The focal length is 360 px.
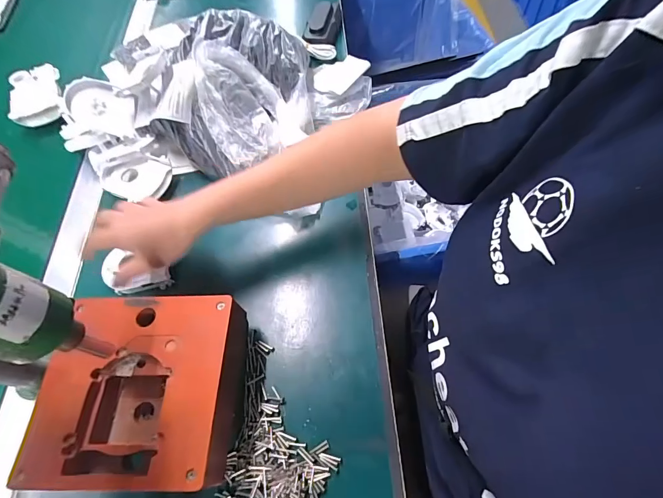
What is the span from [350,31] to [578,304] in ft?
3.592

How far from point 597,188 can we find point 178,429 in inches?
12.97

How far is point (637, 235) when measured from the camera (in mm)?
165

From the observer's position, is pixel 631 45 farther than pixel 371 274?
No

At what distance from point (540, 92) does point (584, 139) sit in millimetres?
46

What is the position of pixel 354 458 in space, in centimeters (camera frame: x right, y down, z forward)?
(2.2, 19.0, 31.5)

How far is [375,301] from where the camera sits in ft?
1.262

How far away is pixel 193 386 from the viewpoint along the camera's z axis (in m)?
0.303

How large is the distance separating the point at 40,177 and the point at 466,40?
3.517 feet

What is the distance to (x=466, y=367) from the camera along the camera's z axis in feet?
0.803

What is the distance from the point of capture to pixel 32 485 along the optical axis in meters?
0.271

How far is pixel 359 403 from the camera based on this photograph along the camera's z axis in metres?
0.338

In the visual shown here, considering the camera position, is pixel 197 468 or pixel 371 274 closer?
pixel 197 468

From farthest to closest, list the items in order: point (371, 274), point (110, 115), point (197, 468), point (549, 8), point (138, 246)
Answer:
point (549, 8)
point (110, 115)
point (371, 274)
point (138, 246)
point (197, 468)

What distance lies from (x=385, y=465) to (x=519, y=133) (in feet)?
0.957

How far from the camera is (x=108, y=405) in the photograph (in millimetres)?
312

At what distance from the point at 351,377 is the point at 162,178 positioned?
13.72 inches

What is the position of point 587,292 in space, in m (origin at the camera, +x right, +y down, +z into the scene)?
(0.136, 0.023, 0.180)

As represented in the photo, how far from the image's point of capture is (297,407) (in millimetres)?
342

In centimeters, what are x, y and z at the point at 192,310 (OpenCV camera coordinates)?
(-12.3, 5.5, 32.4)

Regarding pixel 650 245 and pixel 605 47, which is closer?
pixel 650 245

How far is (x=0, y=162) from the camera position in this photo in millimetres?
224

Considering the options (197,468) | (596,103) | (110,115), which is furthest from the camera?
(110,115)
